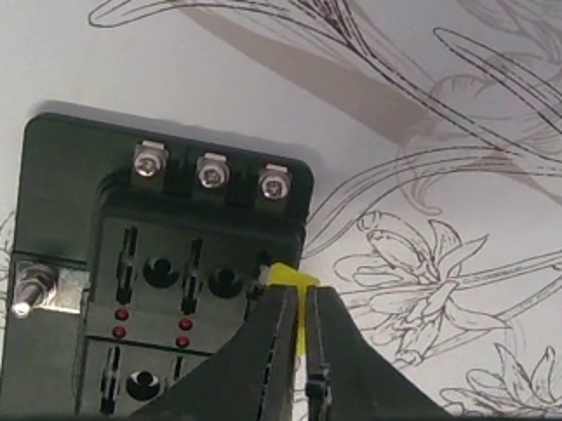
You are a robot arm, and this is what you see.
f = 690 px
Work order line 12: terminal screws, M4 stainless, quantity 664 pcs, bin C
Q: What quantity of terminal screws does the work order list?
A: 664 pcs
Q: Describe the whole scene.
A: A dark fuse block with metal screws, slots and small red dots lies on a pale surface printed with line-drawn flowers. A dark two-fingered gripper reaches in from the bottom, holding a small yellow piece at the block's right side.
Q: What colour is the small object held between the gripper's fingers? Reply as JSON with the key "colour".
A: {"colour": "yellow"}
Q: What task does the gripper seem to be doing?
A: Inserting or removing a fuse
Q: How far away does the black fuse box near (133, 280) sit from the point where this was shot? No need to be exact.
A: Approx. 160 mm.
